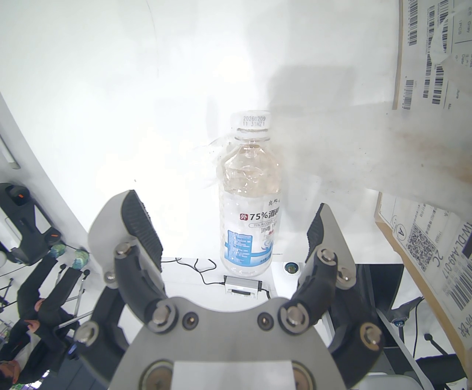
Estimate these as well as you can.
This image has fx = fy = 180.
Prompt: is the bottle at (249, 174) thinner than 10 centimetres across
Format: JSON
Response: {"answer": true}

